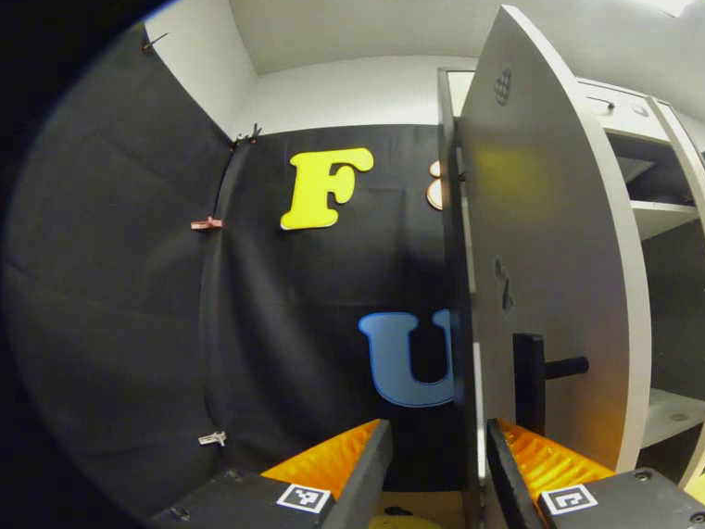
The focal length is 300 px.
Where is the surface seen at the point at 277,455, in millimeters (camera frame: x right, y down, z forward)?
(-280, 626, 708)

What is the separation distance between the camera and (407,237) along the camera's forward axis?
0.850 meters

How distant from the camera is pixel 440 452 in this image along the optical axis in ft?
2.267

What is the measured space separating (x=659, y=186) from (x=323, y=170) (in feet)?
3.135

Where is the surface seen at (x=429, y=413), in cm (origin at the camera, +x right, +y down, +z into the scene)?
(19.5, 48.7, 73.1)

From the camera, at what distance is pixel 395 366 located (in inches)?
30.76

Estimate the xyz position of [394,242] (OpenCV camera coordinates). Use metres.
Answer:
(0.120, -0.074, 0.854)

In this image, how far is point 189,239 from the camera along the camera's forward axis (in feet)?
2.552

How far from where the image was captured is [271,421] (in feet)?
2.433

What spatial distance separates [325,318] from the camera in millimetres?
827

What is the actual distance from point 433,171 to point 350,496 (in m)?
0.950

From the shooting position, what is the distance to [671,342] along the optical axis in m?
0.349

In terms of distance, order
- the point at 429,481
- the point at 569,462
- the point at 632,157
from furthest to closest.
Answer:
1. the point at 429,481
2. the point at 632,157
3. the point at 569,462

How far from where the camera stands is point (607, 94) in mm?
339

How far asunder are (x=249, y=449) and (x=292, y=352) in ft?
1.284

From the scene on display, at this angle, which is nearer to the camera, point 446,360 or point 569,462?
point 569,462

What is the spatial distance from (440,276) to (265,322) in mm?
526

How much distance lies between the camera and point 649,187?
407mm

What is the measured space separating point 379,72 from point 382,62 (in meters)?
0.124

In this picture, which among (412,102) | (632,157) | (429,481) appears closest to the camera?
(632,157)

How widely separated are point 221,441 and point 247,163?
99.5cm

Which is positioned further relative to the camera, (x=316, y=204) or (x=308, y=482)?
(x=316, y=204)

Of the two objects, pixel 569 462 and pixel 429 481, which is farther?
pixel 429 481
